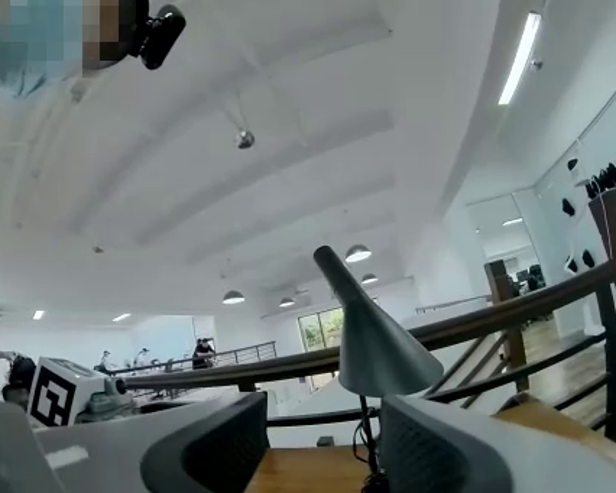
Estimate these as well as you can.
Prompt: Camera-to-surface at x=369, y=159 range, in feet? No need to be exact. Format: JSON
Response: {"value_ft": 13}

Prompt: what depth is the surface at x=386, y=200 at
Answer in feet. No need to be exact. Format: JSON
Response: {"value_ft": 17}

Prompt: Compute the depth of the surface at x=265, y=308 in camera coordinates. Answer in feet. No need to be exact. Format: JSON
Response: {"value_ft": 23}

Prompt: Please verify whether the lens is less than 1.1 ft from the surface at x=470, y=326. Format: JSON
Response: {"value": false}

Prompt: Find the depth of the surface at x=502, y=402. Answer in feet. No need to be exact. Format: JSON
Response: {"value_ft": 4}

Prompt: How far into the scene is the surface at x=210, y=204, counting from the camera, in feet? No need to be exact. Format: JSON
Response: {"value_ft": 14}

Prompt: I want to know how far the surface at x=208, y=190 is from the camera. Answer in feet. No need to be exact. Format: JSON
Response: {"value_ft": 13}

